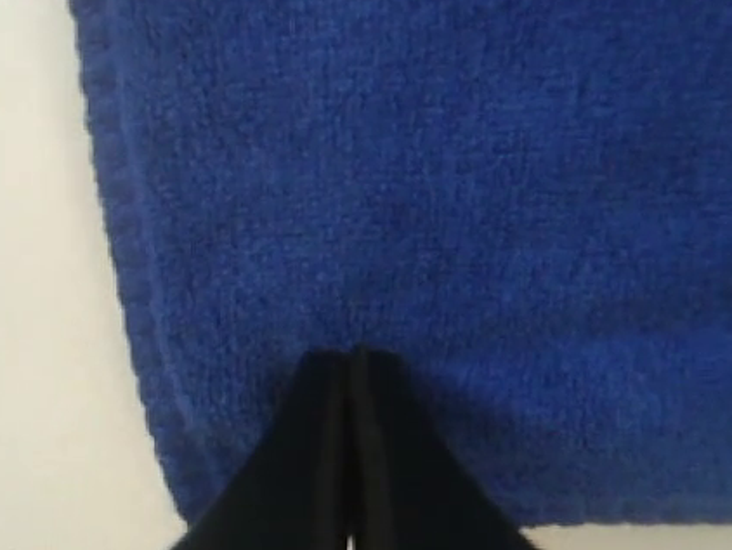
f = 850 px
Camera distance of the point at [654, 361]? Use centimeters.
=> I'd say 11 centimeters.
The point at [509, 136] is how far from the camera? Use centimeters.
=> Close to 11 centimeters.
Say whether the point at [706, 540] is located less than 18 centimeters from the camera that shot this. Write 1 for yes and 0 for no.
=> 1
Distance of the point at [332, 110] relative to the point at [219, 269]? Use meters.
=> Around 0.03 meters, point to point.
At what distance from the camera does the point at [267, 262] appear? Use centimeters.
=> Approximately 11 centimeters.
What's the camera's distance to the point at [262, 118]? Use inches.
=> Close to 4 inches.
